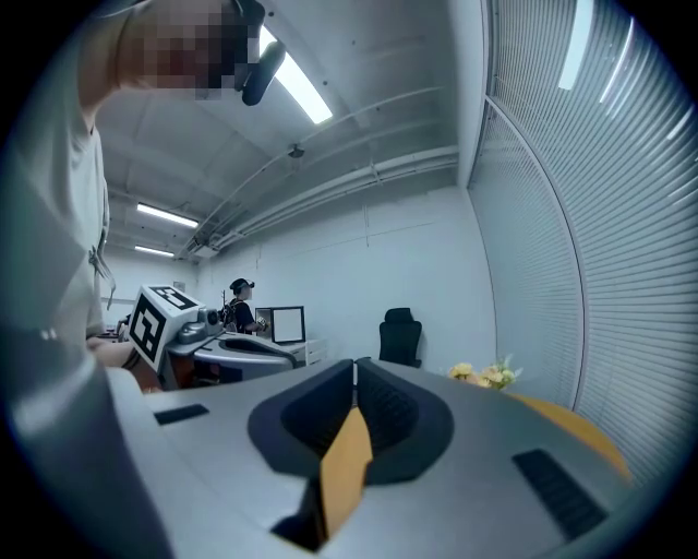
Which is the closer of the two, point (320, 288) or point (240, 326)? Pretty sure it's point (240, 326).
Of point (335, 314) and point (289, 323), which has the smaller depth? point (289, 323)
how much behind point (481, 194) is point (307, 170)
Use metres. Around 1.18 meters, I think.
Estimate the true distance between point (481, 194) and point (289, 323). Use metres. Close to 2.51 meters.
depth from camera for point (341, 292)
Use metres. It's about 2.30 meters away.
